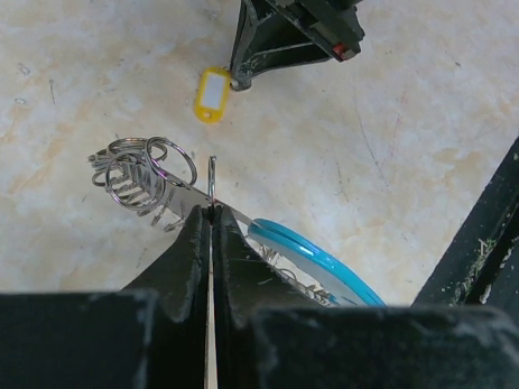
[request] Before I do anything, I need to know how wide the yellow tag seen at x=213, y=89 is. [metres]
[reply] ~0.022 m
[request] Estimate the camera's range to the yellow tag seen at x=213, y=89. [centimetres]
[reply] ~33.5 cm
